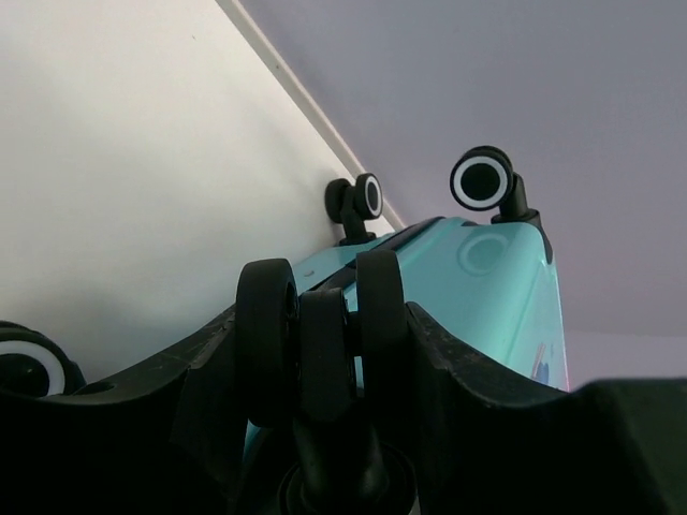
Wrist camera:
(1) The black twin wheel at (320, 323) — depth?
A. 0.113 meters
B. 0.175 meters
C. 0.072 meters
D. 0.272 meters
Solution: A.
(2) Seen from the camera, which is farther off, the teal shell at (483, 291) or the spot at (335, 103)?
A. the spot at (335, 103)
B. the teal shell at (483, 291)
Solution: A.
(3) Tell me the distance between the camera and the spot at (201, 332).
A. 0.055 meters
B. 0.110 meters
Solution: B.
